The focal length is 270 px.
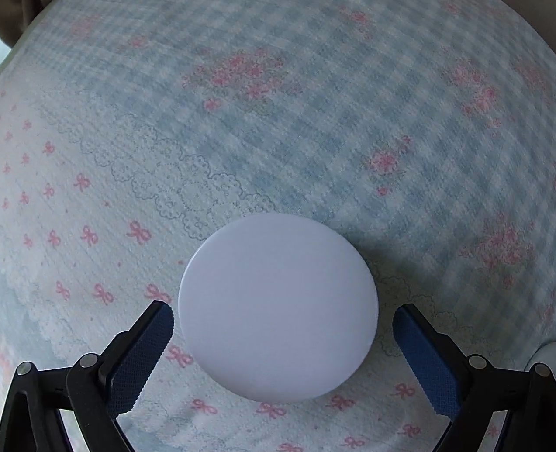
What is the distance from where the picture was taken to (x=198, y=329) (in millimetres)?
84

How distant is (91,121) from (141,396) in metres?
0.19

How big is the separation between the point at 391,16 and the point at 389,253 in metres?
0.17

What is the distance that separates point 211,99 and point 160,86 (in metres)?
0.04

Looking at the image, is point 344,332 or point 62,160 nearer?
point 344,332

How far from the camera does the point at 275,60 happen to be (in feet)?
0.46

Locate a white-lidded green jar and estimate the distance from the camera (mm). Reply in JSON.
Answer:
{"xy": [278, 307], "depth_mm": 83}

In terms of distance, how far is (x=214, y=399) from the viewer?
5.14 inches

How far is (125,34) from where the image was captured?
0.502 ft

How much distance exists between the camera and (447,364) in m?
0.06

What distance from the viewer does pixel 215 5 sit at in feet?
0.49

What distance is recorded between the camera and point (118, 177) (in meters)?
0.14

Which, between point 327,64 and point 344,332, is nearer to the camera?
point 344,332

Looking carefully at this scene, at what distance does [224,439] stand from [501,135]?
27.1 centimetres

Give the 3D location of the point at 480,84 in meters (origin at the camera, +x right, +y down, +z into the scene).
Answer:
(0.142, -0.101, 0.130)

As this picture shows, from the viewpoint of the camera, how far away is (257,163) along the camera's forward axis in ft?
0.45

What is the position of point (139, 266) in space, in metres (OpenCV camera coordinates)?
(-0.079, 0.022, 0.137)

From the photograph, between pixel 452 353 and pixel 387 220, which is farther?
pixel 387 220
